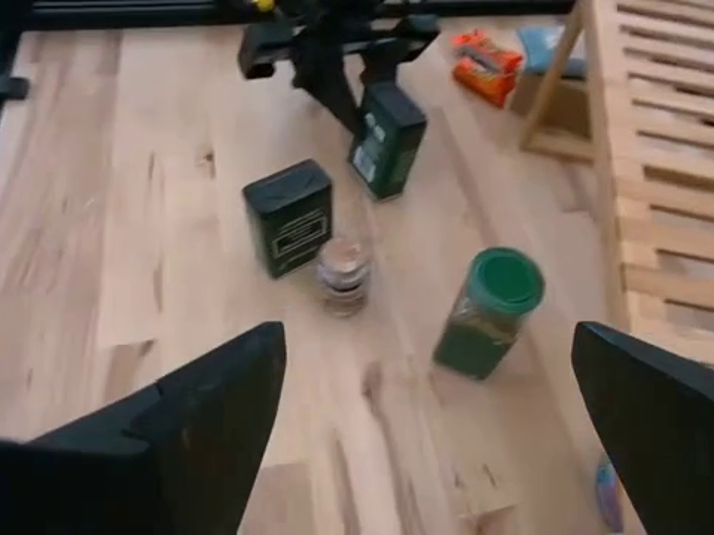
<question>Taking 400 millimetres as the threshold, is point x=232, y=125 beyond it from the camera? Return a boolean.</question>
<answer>true</answer>
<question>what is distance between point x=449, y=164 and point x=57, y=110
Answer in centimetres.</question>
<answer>37.8</answer>
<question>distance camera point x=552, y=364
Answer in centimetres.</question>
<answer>36.0</answer>
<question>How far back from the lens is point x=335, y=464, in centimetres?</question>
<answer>31.6</answer>
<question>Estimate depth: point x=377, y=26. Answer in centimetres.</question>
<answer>42.6</answer>
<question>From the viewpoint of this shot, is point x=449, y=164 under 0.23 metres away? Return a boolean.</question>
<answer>false</answer>
